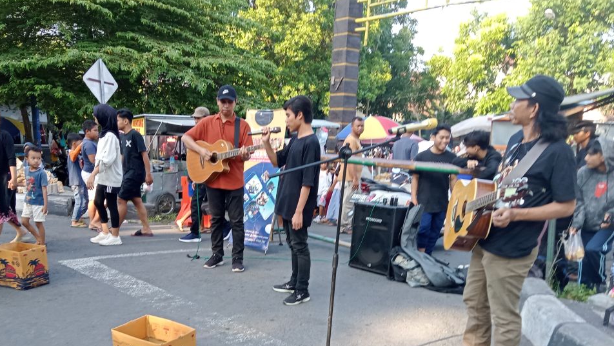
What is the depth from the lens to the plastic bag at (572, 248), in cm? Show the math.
Edges: (571, 232), (575, 261)
Actual size parallel to the image plane ≈ 31.0 cm
Size in the image = sqrt((575 - 571)^2 + (261 - 232)^2) = 29 px
Focal length ≈ 500 px
Depth = focal length * actual size / size in the image = 500 * 31.0 / 29 = 534.5 cm
